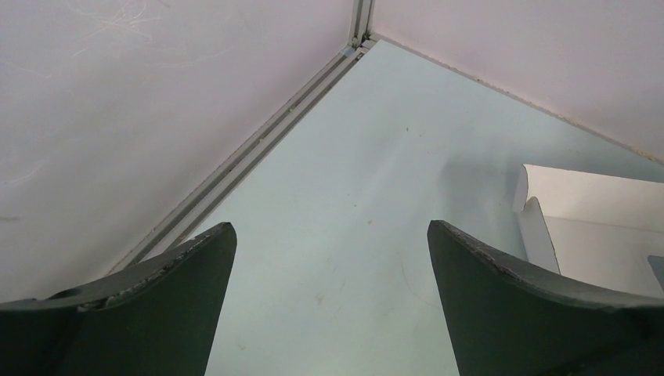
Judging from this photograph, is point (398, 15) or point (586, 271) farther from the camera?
point (398, 15)

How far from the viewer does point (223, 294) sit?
0.135 meters

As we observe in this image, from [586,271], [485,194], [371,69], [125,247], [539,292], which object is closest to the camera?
[539,292]

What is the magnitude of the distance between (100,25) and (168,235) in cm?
25.0

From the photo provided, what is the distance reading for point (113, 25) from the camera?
277 millimetres

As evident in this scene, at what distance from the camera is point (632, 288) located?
0.373 metres

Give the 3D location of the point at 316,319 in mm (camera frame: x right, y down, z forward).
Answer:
(-19, 139, 359)

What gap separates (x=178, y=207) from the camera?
0.457 meters

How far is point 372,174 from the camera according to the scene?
0.464 meters

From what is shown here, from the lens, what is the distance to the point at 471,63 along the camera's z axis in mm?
595

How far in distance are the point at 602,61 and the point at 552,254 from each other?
0.352m

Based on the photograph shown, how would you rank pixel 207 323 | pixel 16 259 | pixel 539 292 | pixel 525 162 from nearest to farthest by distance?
pixel 539 292 < pixel 207 323 < pixel 16 259 < pixel 525 162

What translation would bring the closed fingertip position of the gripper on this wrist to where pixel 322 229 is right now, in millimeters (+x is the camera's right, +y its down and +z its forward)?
(-13, 32, 265)

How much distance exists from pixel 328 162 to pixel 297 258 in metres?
0.144

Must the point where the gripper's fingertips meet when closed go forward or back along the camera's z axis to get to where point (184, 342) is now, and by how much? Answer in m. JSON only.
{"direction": "back", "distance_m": 0.050}

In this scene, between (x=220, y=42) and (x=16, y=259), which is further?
(x=220, y=42)

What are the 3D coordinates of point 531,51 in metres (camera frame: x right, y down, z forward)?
(0.312, -0.217, 0.529)

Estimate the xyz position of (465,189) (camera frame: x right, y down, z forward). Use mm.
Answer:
(181, 1, 465)

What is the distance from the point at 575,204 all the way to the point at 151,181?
52.2 cm

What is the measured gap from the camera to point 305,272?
0.384m

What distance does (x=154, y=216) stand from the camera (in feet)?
1.416

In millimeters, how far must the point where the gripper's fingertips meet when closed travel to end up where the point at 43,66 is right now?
262

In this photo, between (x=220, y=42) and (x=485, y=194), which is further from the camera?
(x=485, y=194)

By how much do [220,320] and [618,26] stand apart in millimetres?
622

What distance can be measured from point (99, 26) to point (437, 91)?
0.469 metres

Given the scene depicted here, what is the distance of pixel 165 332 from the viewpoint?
0.290 feet

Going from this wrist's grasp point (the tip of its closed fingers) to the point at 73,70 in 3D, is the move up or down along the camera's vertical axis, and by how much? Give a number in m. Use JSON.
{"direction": "up", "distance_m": 0.114}
